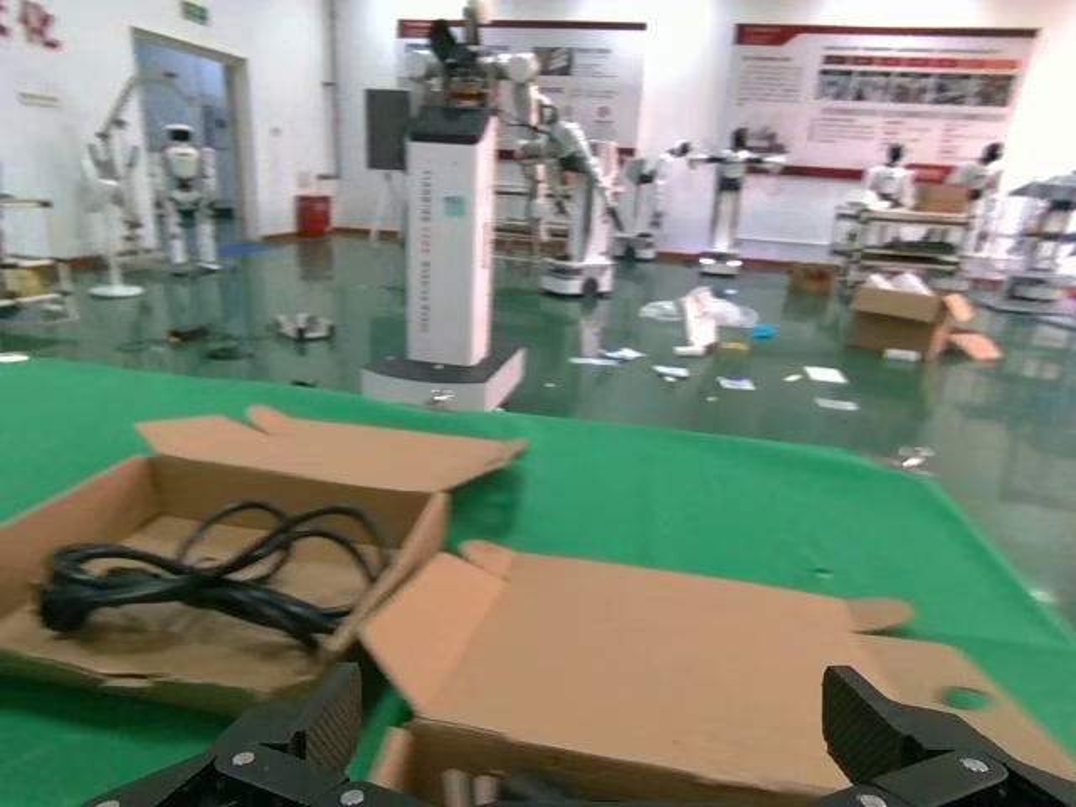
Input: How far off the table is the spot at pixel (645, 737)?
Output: 4.6 centimetres
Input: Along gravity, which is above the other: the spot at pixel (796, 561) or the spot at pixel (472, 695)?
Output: the spot at pixel (472, 695)
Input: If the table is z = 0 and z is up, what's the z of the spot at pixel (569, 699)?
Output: 4.3 centimetres
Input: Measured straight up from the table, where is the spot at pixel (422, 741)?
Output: 4.8 centimetres
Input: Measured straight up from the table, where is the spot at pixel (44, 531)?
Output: 3.8 centimetres
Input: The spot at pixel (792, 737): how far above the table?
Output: 3.3 centimetres
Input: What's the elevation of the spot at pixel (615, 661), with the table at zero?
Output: 3.0 centimetres
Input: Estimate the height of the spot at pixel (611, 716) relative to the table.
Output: 4.4 centimetres
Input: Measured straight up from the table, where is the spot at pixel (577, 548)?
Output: 0.0 centimetres
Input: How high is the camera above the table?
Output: 28.1 centimetres
